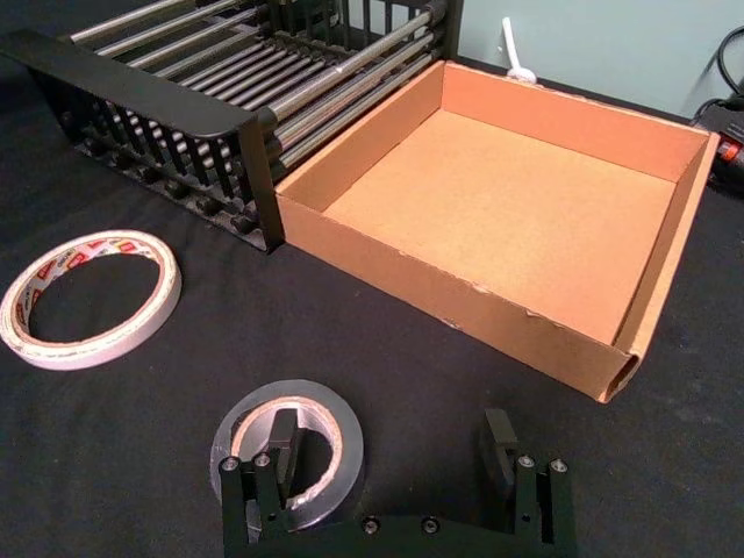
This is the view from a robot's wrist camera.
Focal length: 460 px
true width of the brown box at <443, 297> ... 7.8 in
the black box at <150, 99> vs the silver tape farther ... The black box
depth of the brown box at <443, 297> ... 9.0 in
